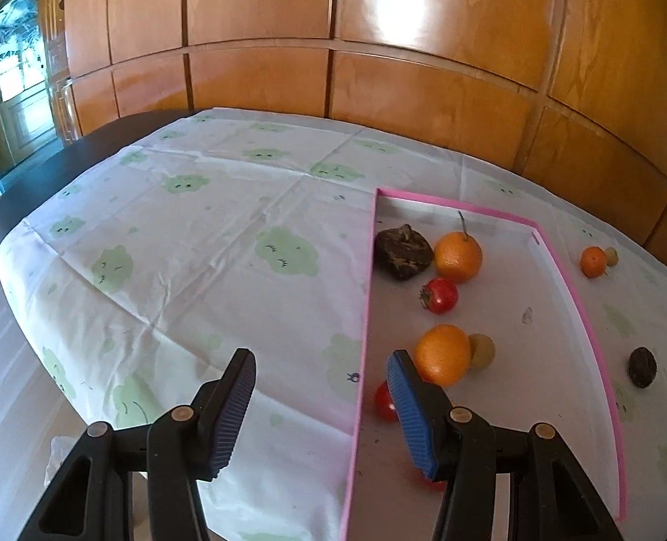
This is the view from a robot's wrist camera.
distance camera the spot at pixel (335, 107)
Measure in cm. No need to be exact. Roughly 52 cm.
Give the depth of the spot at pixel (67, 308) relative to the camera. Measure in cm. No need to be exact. Roughly 18 cm.
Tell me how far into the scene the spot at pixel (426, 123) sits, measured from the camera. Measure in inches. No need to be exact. Roughly 19 in.
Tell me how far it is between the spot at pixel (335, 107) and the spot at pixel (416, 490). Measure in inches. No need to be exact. Roughly 23 in.
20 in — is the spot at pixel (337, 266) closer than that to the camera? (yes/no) Yes.
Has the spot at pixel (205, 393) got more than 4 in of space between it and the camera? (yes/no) No.
